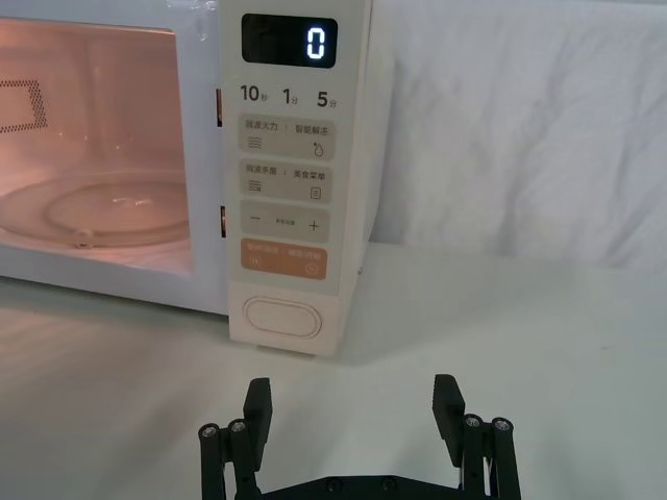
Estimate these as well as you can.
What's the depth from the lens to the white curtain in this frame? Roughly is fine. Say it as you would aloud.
Five hundred thirty-four millimetres
